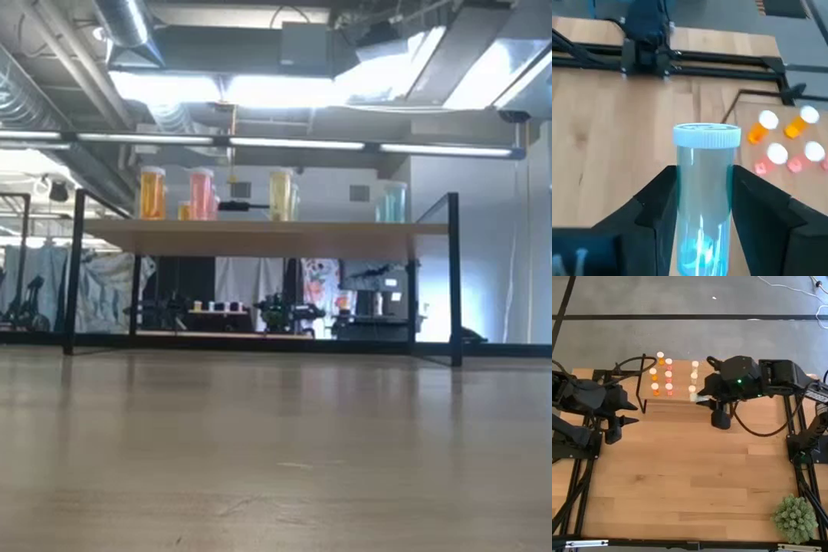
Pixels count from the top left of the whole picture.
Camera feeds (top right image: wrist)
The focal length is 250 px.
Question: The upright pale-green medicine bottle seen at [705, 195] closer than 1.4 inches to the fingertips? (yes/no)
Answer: Yes

